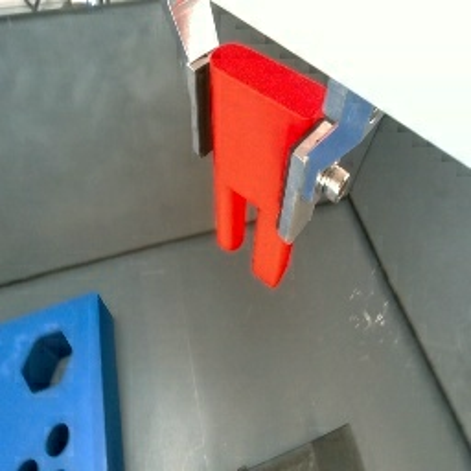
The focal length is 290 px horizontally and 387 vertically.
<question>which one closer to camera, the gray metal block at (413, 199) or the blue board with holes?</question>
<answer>the blue board with holes</answer>
